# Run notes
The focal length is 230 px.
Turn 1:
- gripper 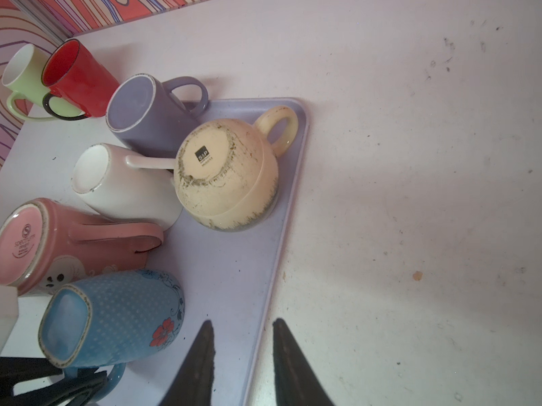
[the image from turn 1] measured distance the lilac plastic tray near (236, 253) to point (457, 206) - 20.1cm
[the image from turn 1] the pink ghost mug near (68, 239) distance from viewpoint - 17.9cm
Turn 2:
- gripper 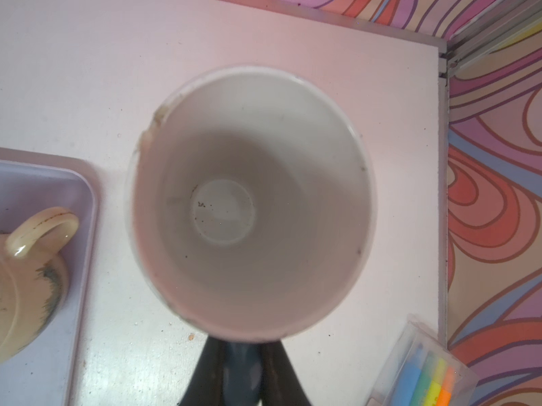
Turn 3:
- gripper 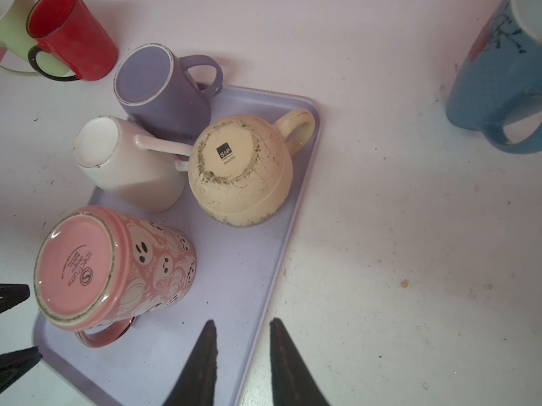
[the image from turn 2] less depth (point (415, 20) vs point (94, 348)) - Point (94, 348)
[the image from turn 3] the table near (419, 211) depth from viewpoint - 24.7cm
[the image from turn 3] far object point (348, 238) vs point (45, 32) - Point (45, 32)
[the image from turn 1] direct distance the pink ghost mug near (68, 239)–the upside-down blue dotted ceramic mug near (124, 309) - 7.9cm
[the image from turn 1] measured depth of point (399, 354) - 19.3cm
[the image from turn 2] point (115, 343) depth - 21.8cm
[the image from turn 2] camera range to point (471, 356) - 35.3cm
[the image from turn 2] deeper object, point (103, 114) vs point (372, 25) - Point (372, 25)
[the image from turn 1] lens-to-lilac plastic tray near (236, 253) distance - 24.5cm
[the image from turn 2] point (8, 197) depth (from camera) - 19.6cm
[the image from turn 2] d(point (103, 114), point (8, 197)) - 12.3cm
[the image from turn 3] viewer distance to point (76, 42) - 29.2cm
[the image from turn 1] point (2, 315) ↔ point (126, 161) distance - 13.8cm
